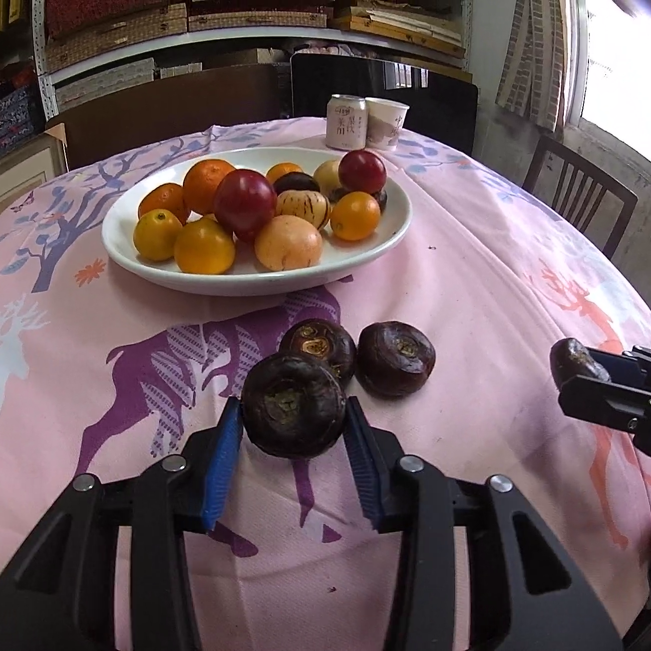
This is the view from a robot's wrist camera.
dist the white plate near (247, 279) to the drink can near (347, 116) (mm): 382
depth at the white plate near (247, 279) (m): 0.149
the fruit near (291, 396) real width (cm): 3.8
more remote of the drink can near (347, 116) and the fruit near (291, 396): drink can
